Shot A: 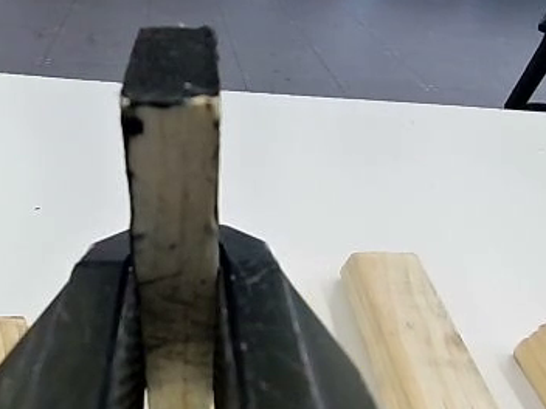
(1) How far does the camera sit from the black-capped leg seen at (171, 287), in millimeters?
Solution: 68
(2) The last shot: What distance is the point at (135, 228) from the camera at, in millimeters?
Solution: 63
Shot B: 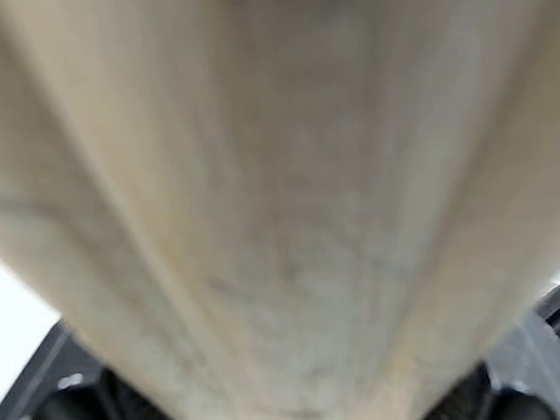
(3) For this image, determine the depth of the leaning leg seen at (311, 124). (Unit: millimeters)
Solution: 39
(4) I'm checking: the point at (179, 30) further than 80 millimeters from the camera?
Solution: no
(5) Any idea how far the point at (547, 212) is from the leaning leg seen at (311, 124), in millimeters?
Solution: 31
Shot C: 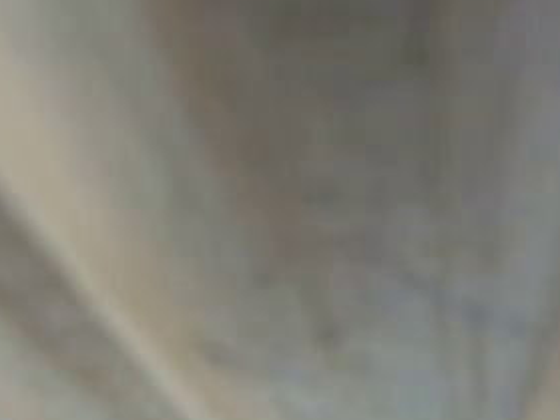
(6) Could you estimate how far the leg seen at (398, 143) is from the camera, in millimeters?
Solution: 38
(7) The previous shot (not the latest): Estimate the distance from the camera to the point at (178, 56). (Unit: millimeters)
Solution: 38
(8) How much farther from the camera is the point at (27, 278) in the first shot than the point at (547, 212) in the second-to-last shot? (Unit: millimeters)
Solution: 160
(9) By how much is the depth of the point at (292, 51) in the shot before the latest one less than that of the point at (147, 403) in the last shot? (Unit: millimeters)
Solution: 21
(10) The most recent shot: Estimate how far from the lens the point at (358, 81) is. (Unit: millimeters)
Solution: 37
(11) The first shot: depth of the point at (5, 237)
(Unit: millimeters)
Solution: 221
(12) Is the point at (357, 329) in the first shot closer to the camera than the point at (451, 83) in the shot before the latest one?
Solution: no
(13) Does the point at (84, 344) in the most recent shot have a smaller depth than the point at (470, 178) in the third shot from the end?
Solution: yes
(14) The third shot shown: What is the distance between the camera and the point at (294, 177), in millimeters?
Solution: 41
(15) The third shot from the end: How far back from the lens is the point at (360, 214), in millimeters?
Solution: 301
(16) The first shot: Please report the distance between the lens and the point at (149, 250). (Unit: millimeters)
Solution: 64
